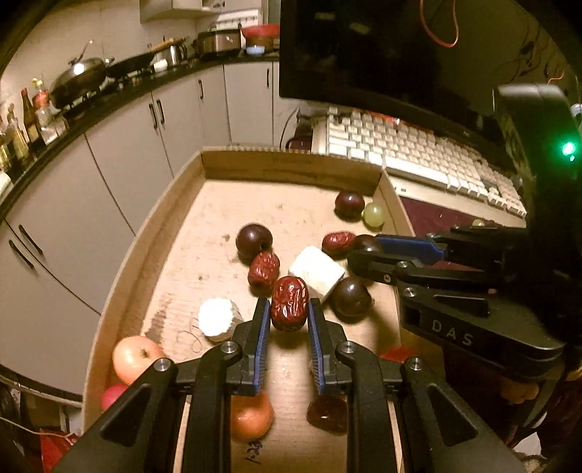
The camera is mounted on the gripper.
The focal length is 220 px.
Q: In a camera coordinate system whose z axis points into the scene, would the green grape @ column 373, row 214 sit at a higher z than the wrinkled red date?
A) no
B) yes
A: B) yes
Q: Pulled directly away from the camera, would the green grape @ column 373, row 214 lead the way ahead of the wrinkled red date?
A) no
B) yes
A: B) yes
